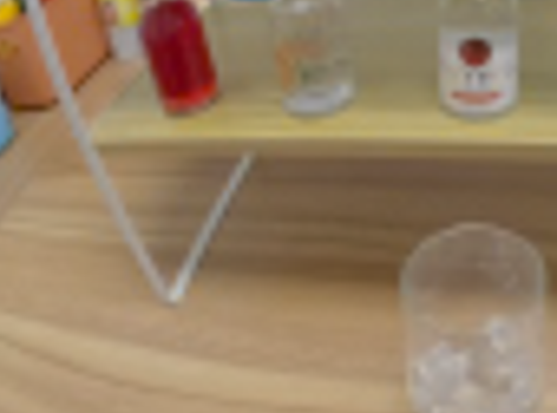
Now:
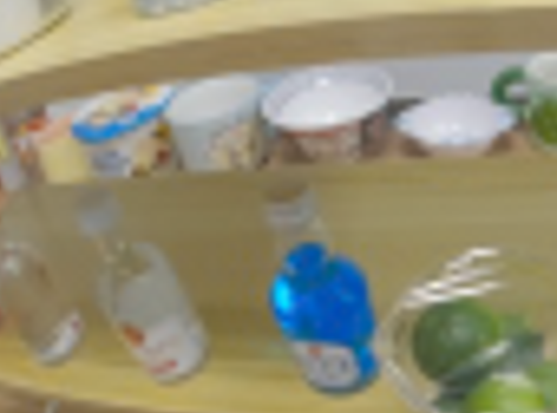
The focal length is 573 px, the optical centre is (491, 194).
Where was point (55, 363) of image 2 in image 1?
[319, 116]
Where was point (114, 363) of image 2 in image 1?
[401, 108]
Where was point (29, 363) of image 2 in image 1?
[277, 119]
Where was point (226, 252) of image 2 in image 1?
hidden
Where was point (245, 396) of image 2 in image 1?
out of view
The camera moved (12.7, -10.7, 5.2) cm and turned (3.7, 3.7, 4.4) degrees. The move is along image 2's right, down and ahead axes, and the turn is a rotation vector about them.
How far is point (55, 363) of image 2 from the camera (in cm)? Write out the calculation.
In image 1: (319, 116)
Lens distortion: too large to triangulate
Depth ≈ 23.1 cm
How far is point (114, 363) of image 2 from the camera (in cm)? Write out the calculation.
In image 1: (401, 108)
Lens distortion: too large to triangulate
Depth ≈ 23.8 cm
